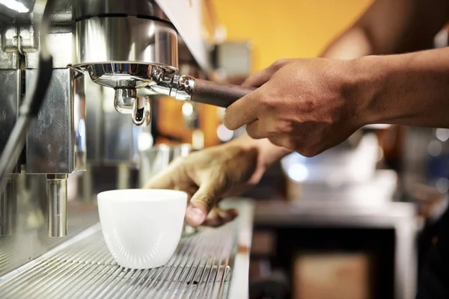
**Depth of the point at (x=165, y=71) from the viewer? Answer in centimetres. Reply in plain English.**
In camera coordinates, the point at (x=165, y=71) has a depth of 65.0 cm.

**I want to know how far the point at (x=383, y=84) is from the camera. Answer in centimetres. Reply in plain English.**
The point at (x=383, y=84) is at a depth of 63.5 cm.

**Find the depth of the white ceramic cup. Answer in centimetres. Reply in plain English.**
The camera's distance to the white ceramic cup comes out to 62.6 cm.

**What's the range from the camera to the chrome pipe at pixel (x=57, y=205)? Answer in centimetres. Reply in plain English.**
The chrome pipe at pixel (x=57, y=205) sits 64.0 cm from the camera.

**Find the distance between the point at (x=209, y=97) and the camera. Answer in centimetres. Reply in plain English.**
Seen from the camera, the point at (x=209, y=97) lies at a depth of 67.7 cm.

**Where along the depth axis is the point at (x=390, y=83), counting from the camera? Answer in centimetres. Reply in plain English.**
As far as I can tell, the point at (x=390, y=83) is 63.3 cm from the camera.

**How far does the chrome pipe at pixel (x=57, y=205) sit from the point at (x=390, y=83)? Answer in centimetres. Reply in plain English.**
Straight-line distance, the point at (x=390, y=83) to the chrome pipe at pixel (x=57, y=205): 34.3 cm.

